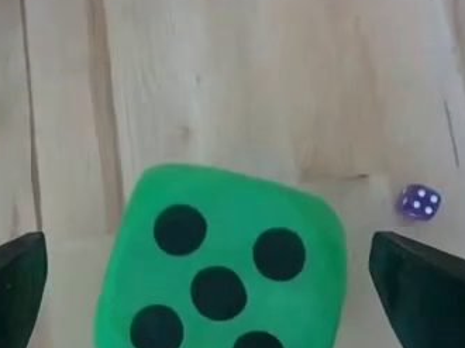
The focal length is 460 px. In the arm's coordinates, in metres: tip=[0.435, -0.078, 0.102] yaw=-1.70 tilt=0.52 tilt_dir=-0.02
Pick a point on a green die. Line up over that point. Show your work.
Green die: pixel (217, 319)
Spot straight below the gripper: (209, 247)
Offset right in the image ≈ 0.002 m
Offset up in the image ≈ -0.022 m
Image right, in the arm's axes = (cos(yaw), sin(yaw)) = (cos(-1.70), sin(-1.70)) = (-0.129, -0.992)
Image up, in the arm's axes = (-sin(yaw), cos(yaw)) = (0.992, -0.129)
Move = offset right * image right + offset up * image up = 0.002 * (-0.129, -0.992) + (-0.022) * (0.992, -0.129) = (-0.022, 0.001) m
Target = tip + move = (0.435, -0.078) + (-0.022, 0.001) = (0.413, -0.077) m
Distance to move = sqrt((-0.022)^2 + 0.001^2) = 0.022 m
Already lined up (within 0.02 m)? 0.022 >= 0.02, so no
